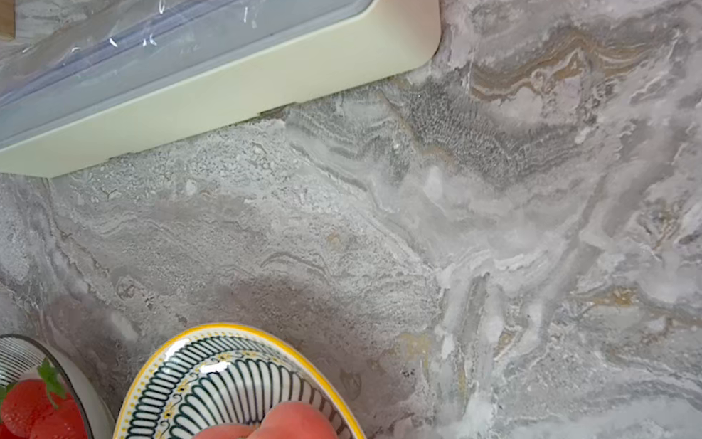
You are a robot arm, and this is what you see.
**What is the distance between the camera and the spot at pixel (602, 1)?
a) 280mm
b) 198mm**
b

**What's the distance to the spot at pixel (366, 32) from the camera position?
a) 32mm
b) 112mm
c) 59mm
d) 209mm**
d

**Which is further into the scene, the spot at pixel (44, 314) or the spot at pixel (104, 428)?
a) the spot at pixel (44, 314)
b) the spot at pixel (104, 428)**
a

